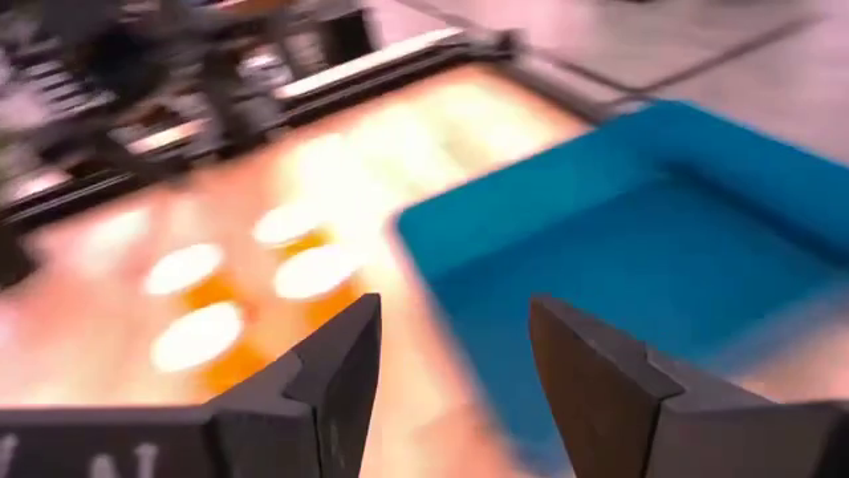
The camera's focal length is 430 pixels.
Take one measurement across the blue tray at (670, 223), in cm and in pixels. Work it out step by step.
Real size ≈ 24.6 cm
Edges: (466, 349), (818, 158)
Size in the image = √((818 - 466)² + (349 - 158)²) = 400 px
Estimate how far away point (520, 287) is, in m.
0.319
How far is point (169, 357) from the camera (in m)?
0.252
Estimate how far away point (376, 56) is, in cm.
71.9
